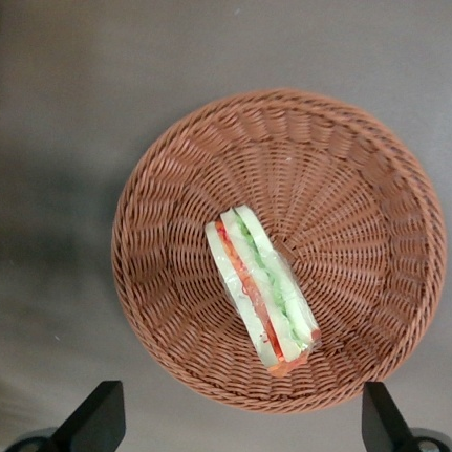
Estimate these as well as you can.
(1) What's the actual width across the basket seen at (358,188)? Spell it out.
Solution: twenty-nine centimetres
(2) Please report the distance between the lens and the basket seen at (358,188). Spell it out.
Solution: thirty-eight centimetres
(3) Please tell me the depth of the sandwich seen at (260,288) as seen from the camera. Spell it out.
Solution: thirty-three centimetres
